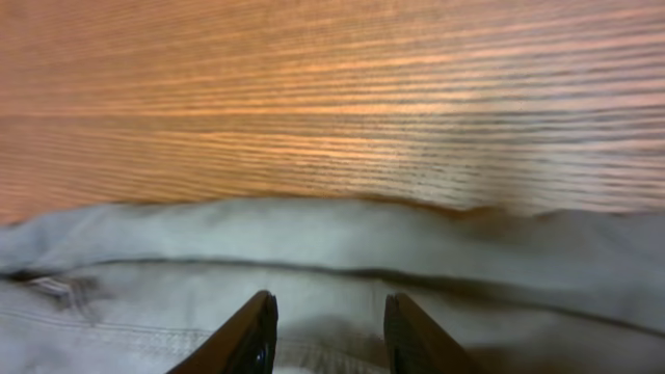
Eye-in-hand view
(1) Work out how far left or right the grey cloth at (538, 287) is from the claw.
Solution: About 8 cm to the right, I think.
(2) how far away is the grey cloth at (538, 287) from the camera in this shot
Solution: Around 12 cm.
